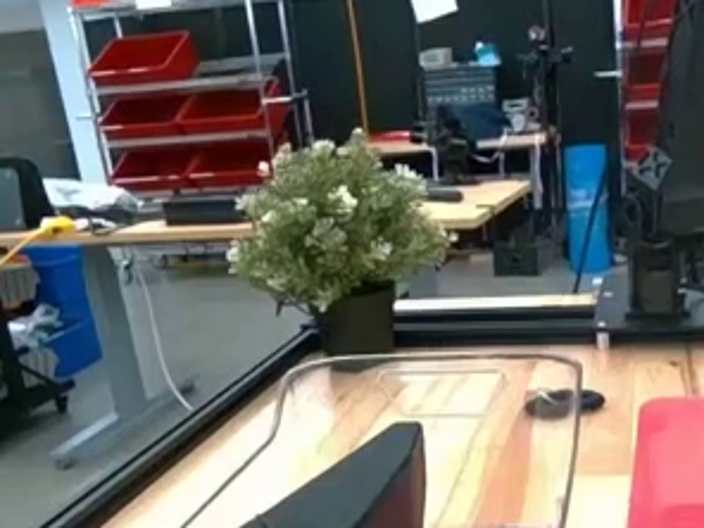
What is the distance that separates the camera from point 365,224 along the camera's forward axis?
70.8 cm

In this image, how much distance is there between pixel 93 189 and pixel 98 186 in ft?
0.113

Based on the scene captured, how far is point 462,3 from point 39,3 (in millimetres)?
2621

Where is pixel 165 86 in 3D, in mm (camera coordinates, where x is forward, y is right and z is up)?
(5004, -1070, 1044)

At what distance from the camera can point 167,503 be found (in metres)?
0.564

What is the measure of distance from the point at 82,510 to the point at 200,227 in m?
1.840

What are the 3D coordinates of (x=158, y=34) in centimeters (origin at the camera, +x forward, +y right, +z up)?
(510.1, -112.5, 137.4)

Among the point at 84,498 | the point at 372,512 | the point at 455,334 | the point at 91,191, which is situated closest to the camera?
the point at 372,512

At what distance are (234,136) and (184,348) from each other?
1635 millimetres

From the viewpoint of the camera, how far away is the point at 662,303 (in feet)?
2.366

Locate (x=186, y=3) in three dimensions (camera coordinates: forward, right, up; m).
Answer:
(5.115, -0.961, 1.572)

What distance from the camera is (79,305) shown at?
364.8 cm

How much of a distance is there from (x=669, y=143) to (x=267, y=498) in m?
0.449

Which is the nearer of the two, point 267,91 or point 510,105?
point 510,105

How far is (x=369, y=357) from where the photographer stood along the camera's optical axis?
0.779 metres

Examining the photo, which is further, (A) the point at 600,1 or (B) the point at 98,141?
(B) the point at 98,141

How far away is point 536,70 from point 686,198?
13.094 ft

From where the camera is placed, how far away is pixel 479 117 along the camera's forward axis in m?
4.084

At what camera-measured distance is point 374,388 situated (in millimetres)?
715

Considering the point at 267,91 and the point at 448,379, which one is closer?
the point at 448,379

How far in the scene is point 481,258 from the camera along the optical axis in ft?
10.487

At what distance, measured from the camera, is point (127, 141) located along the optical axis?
5.080m

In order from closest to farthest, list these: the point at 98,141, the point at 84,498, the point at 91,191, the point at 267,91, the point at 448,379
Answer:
the point at 84,498
the point at 448,379
the point at 91,191
the point at 267,91
the point at 98,141
